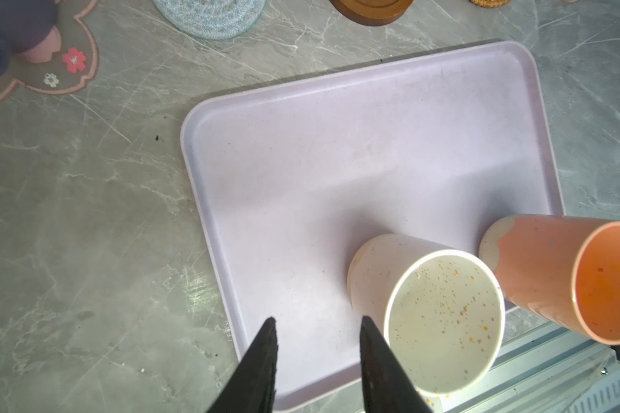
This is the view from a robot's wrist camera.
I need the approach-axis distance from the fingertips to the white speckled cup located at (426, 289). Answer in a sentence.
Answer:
For the fingertips to be even with the white speckled cup located at (426, 289), the arm must advance 4.3 inches.
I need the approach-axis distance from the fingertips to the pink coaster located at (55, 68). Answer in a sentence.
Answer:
For the fingertips to be even with the pink coaster located at (55, 68), the arm must advance 6.2 inches.
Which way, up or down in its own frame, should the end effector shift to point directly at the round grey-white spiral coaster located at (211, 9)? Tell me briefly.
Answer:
It's up in the gripper's frame.
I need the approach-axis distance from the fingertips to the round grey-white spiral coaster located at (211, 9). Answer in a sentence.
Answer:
For the fingertips to be even with the round grey-white spiral coaster located at (211, 9), the arm must advance 7.9 inches.
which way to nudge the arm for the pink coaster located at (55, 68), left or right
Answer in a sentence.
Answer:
The side of the gripper that the pink coaster located at (55, 68) is on is the left.
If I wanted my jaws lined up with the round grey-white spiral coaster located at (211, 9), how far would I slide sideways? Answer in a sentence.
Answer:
The lateral offset of the round grey-white spiral coaster located at (211, 9) from the gripper fingertips is 3.6 inches to the left.
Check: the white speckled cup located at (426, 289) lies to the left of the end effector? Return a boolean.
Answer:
false
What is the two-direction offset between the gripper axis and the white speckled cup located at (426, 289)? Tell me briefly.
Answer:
Move 4.2 inches to the right and 3.8 inches down.
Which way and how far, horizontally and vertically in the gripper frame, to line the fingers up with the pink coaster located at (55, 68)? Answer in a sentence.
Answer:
Move the gripper 8.3 inches to the left and 3.4 inches up.
